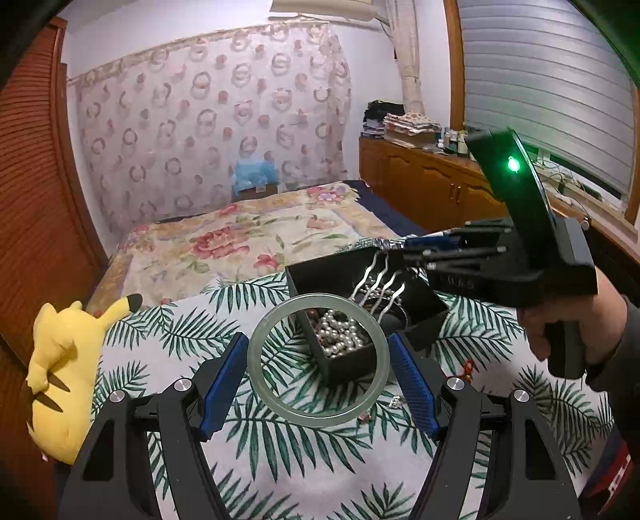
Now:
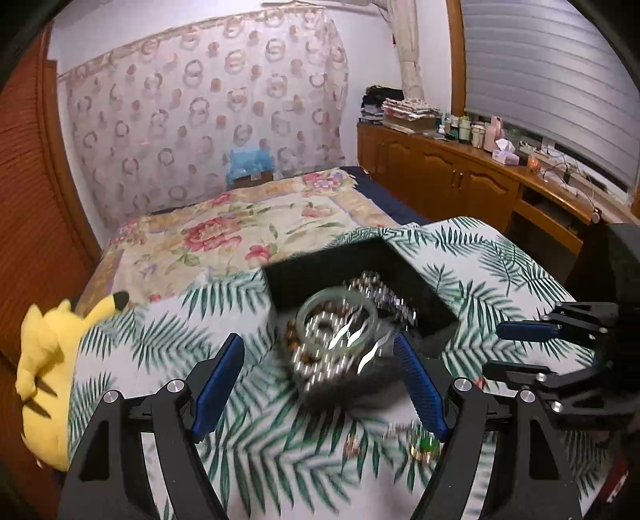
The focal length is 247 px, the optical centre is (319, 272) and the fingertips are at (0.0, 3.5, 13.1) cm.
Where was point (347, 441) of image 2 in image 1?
[360, 409]
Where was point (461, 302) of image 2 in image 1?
[453, 300]
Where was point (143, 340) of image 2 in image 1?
[172, 331]
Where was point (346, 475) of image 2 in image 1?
[360, 437]
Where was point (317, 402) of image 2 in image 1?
[333, 378]
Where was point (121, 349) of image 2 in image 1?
[149, 339]
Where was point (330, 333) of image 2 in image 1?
[344, 322]
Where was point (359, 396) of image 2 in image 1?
[369, 372]
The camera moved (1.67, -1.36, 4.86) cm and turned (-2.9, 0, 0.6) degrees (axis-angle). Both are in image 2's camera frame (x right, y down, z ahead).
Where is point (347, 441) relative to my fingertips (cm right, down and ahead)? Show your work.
Match in image 1: (360, 409)
Lens distortion: too large to triangulate
Estimated depth ≈ 15.3 cm
Right of the camera ≈ 2.1 cm
Down from the camera ≈ 12.7 cm
Offset = (right, down, depth) − fingertips = (2.1, 12.7, 15.3) − (0.0, 3.5, 13.1) = (2.1, 9.2, 2.2) cm
Between the fingers? no
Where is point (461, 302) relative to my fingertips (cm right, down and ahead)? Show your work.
Match in image 1: (453, 300)
Lens distortion: significant, but it mostly cancels in the depth
Without the rotation = (453, 300) rotated by (2.9, 0, -0.6) degrees = (453, 286)
Parallax in y = 286 − 302 = -16 px
Pixels from centre = 286 − 272 = 14 px
Depth = (focal length × move down − pixels from centre × move ahead) ÷ parallax = (247 × (-1.36) − 14 × 4.86) ÷ (-16) = (-335.92 − 68.04) ÷ (-16) = -403.96 ÷ (-16) = 25.2 cm
Right of the camera ≈ 16.5 cm
Down from the camera ≈ 3.5 cm
Offset = (right, down, depth) − fingertips = (16.5, 3.5, 25.2) − (0.0, 3.5, 13.1) = (16.5, 0.0, 12.1) cm
Between the fingers? no
